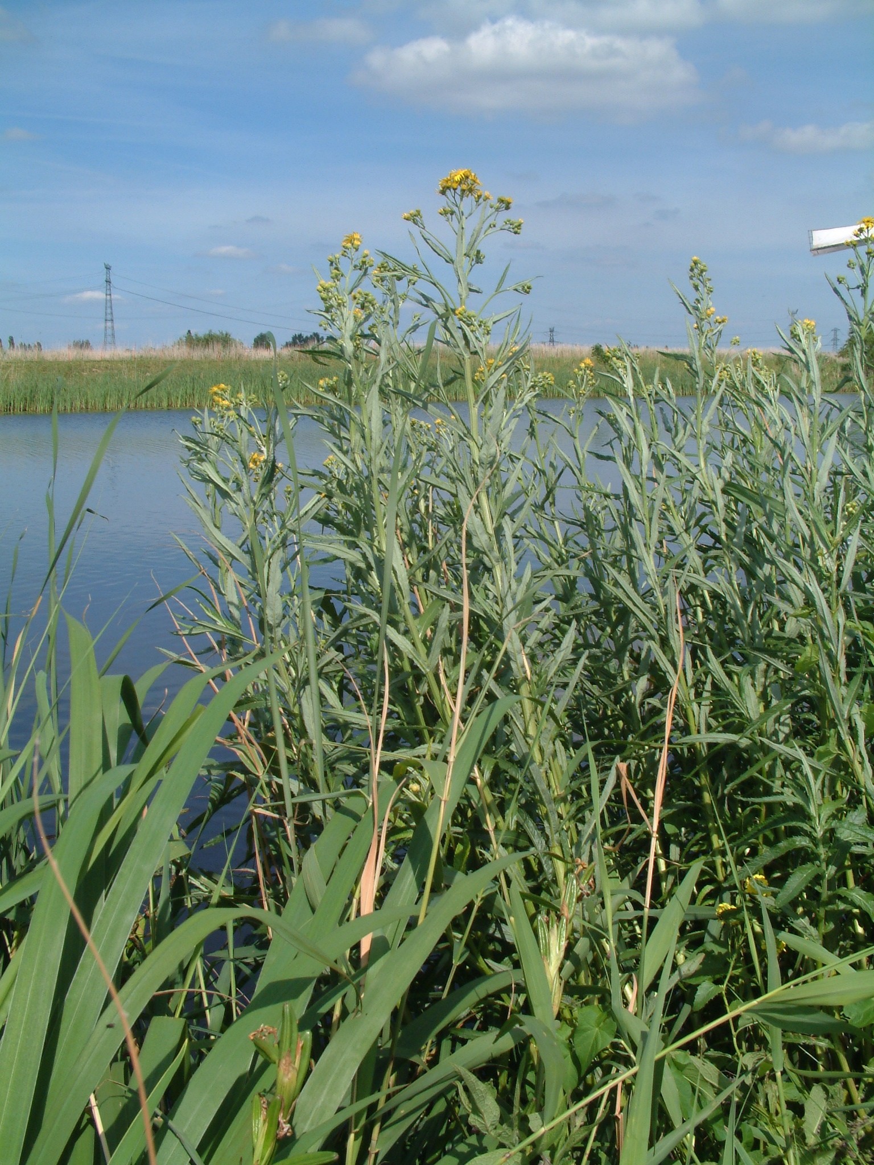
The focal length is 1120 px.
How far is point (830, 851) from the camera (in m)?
0.989
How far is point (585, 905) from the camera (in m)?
1.016
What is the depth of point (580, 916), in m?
1.032
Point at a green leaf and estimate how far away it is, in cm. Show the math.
Location: (592, 1035)
Opposite edges: (580, 1075), (599, 1007)
Span in the image = √((599 - 580)² + (1075 - 1007)²) = 71 px
Actual span ≈ 6.0 cm
Depth = focal length × actual span / span in the image = 1120 × 6.0 / 71 = 94.6 cm
